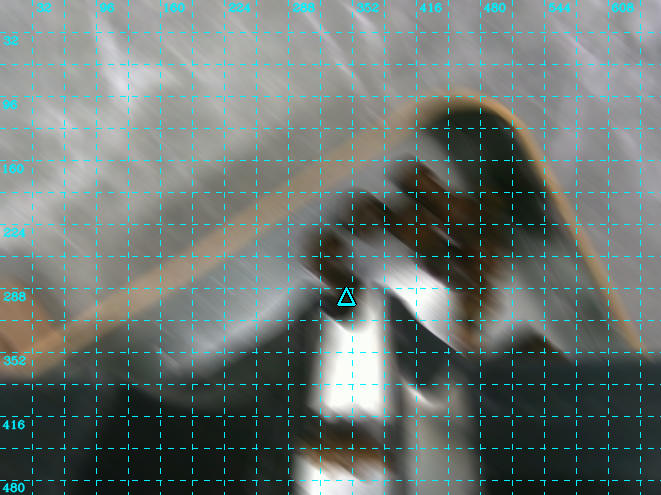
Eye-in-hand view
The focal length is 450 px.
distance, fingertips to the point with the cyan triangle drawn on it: 0.8 cm
